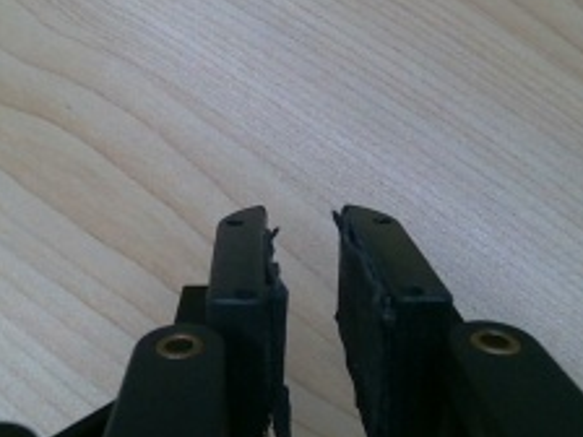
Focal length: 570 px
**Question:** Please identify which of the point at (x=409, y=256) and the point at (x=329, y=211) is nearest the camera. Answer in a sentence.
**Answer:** It's the point at (x=409, y=256).

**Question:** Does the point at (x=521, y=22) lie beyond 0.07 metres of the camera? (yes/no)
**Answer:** yes

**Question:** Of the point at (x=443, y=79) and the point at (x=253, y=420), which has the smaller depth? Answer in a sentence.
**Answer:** Pretty sure it's the point at (x=253, y=420).

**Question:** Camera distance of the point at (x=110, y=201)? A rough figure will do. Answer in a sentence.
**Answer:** Its depth is about 0.15 metres.

